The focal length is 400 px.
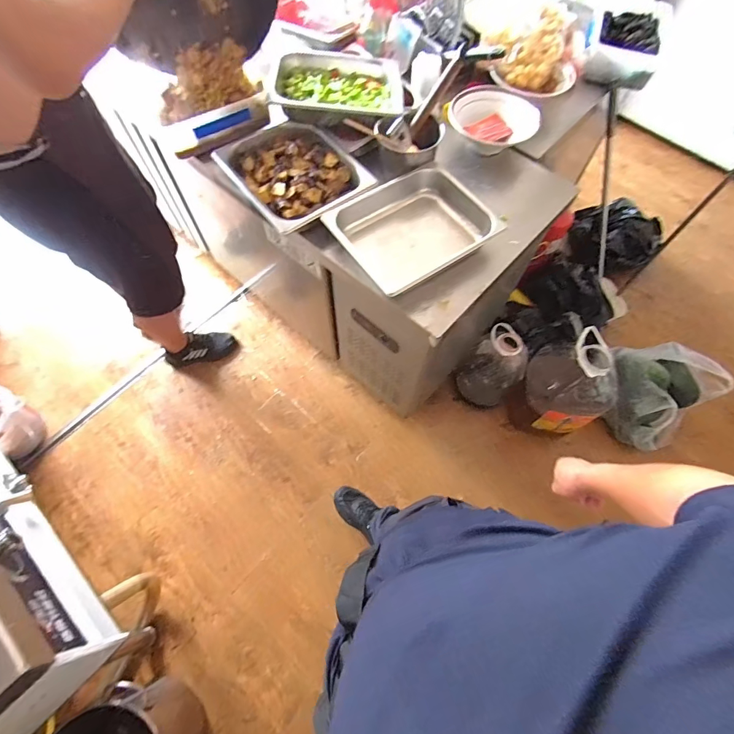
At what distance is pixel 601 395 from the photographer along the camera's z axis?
1332 millimetres

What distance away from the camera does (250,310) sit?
1.800 metres

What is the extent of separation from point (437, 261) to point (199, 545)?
121.1cm

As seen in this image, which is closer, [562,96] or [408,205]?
[408,205]

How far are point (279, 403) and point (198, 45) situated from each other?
110.0cm

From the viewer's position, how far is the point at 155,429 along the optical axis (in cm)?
155.1

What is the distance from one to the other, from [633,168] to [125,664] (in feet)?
10.010

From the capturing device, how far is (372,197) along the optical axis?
0.966 metres

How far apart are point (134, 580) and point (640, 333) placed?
79.05 inches

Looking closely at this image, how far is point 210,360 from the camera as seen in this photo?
1.687 metres

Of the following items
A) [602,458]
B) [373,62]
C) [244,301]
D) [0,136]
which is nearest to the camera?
[0,136]

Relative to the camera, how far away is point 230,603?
4.290 feet

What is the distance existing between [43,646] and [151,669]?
736 millimetres

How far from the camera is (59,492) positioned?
56.99 inches

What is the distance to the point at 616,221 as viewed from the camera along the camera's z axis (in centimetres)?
172.2

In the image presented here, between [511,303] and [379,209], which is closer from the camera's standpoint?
[379,209]

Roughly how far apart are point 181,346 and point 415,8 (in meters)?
1.319

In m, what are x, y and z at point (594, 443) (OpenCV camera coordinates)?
(0.877, 0.295, 1.541)

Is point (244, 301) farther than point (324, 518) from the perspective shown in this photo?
Yes

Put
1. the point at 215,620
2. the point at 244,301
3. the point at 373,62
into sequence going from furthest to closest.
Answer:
the point at 244,301 → the point at 215,620 → the point at 373,62

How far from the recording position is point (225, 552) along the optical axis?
1377mm

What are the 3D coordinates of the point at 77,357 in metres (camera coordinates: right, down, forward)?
(-1.209, -0.037, 1.700)

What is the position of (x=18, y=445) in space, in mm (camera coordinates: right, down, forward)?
(-1232, 277, 1432)
